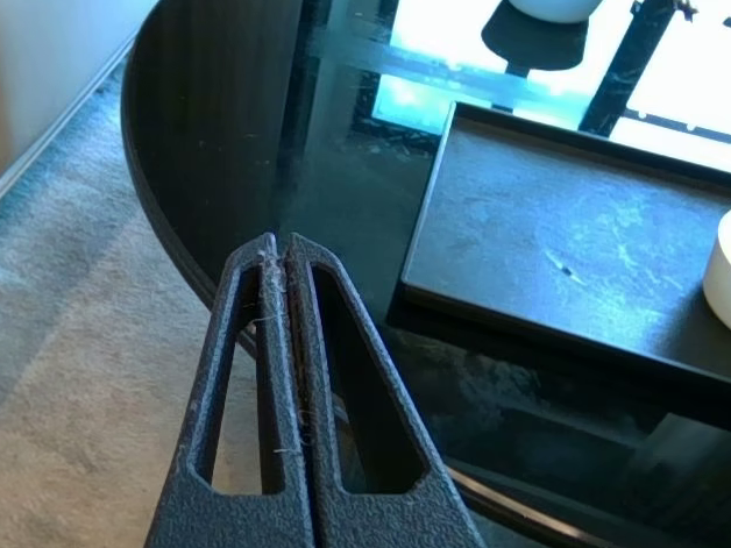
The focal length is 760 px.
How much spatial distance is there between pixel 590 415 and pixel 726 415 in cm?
8.8

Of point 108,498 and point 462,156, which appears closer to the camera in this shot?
point 462,156

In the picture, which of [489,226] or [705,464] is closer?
[705,464]

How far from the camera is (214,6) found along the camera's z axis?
77.9 centimetres

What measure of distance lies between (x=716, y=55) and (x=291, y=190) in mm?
546

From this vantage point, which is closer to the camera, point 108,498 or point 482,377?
point 482,377

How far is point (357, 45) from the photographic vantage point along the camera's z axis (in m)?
0.78

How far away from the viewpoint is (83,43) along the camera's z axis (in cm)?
108.9

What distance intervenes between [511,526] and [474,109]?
1.261 ft

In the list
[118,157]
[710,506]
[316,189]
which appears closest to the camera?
[710,506]

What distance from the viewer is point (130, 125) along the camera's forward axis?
606mm

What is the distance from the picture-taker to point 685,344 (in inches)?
21.59

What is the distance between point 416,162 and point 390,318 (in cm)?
18.6

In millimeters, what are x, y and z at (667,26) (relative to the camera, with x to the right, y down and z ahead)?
(325, -273, 929)

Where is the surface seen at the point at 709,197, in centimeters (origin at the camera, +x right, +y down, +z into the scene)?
(27.1, -6.0, 68.0)

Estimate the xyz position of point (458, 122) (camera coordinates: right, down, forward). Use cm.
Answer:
(7.5, -12.9, 69.0)

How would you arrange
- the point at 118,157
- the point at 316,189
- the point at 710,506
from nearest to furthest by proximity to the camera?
the point at 710,506 → the point at 316,189 → the point at 118,157

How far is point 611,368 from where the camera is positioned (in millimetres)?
525

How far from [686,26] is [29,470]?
909 mm

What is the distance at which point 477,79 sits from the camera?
0.77m

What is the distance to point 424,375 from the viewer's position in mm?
487

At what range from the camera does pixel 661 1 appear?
0.98m

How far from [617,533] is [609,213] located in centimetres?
28.0
